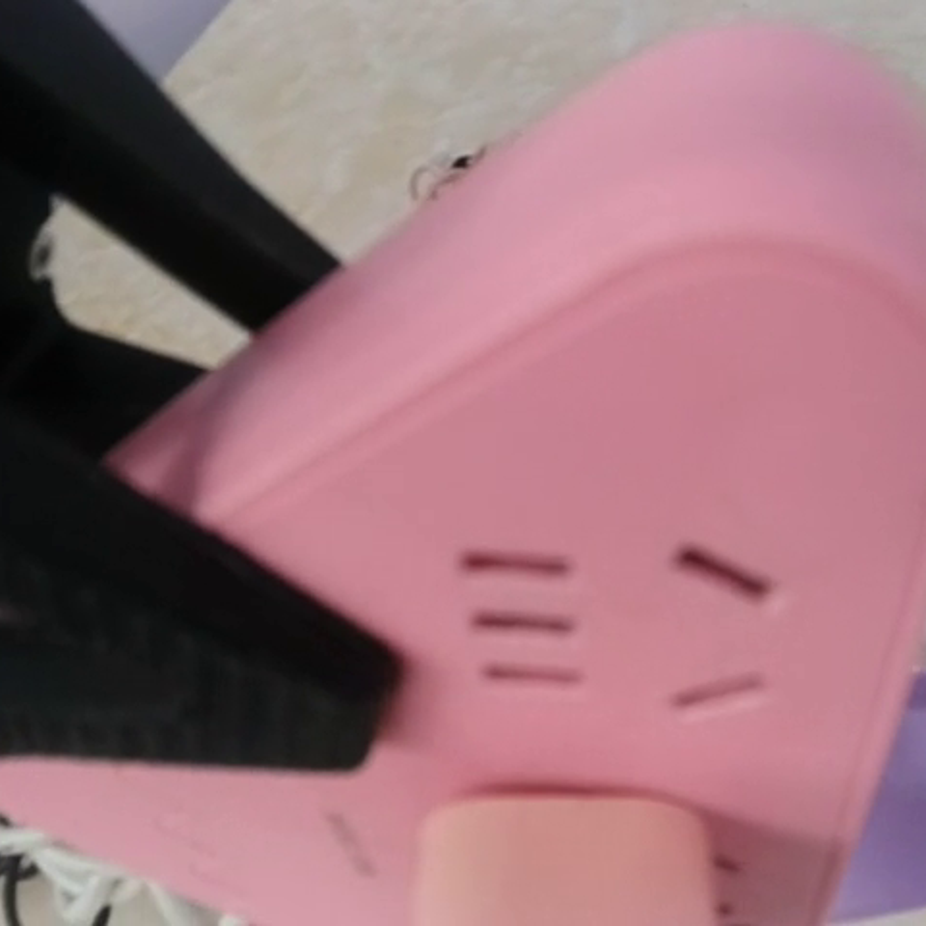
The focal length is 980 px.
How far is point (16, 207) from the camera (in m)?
0.104
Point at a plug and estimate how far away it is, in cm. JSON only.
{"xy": [558, 863], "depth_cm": 7.8}
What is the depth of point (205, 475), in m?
0.070
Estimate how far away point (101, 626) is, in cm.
6.5
